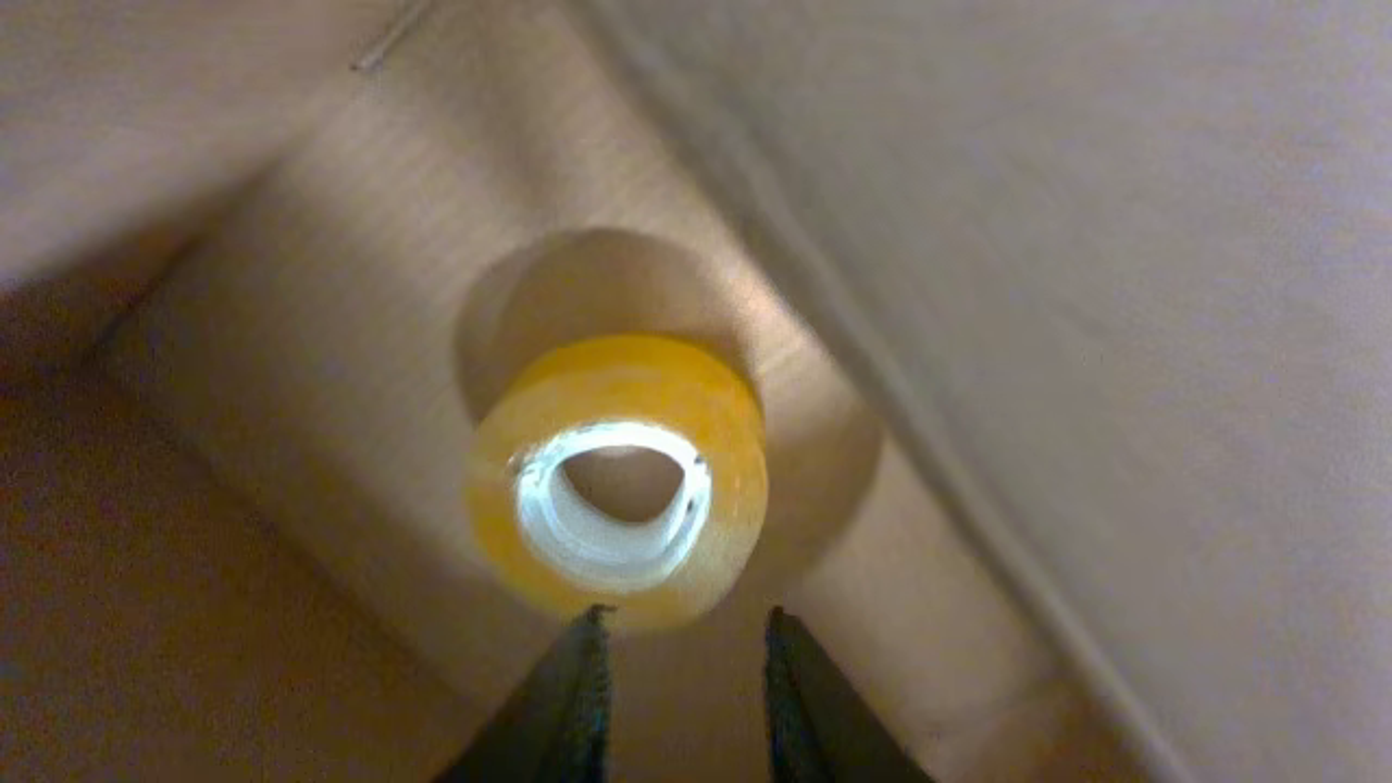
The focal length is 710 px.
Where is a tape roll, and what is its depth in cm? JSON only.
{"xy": [631, 390], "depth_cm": 12.2}
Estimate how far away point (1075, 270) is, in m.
0.12
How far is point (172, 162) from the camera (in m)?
0.11
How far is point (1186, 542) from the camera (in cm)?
14.3
